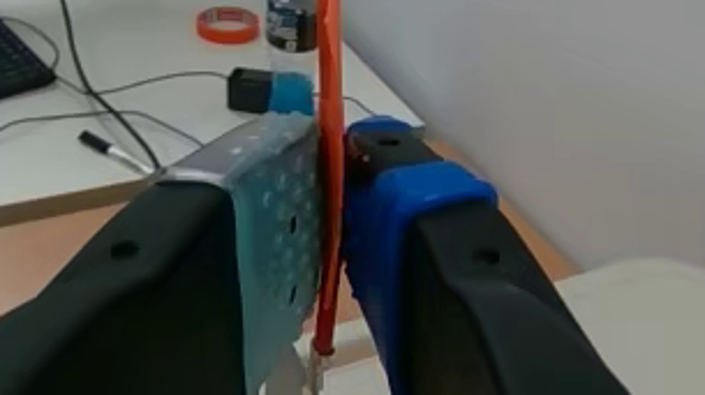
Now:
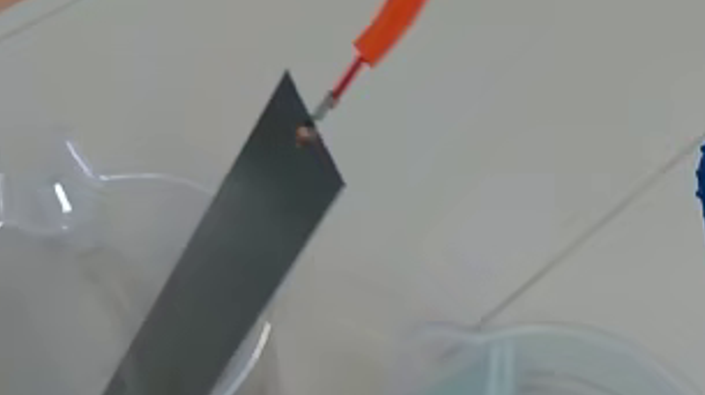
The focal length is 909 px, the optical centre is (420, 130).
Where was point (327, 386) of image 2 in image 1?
out of view
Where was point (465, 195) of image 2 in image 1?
out of view
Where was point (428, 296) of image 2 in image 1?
out of view
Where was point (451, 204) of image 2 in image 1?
out of view
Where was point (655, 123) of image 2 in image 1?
out of view
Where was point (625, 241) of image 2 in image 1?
out of view
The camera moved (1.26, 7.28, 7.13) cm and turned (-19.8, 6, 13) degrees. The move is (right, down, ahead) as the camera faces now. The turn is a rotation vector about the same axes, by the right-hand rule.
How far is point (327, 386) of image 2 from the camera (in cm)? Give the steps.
Match in image 1: out of view, so can't triangulate
Depth by eye ≈ 31.8 cm
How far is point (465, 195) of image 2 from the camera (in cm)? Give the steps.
Match in image 1: out of view, so can't triangulate
Depth by eye ≈ 37.3 cm
